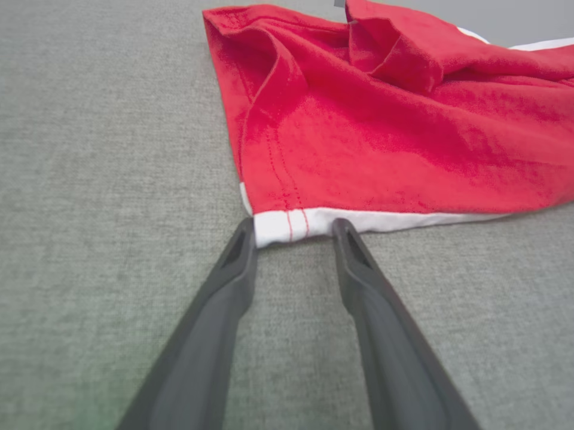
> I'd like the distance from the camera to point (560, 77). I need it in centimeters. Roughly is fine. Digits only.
18
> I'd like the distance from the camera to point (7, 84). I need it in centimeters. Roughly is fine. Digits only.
14
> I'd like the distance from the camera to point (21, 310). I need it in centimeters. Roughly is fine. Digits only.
9
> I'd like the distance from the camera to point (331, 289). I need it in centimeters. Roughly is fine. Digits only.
10
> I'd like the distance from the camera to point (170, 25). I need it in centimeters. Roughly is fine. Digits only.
19
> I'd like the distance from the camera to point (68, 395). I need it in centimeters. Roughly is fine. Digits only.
8
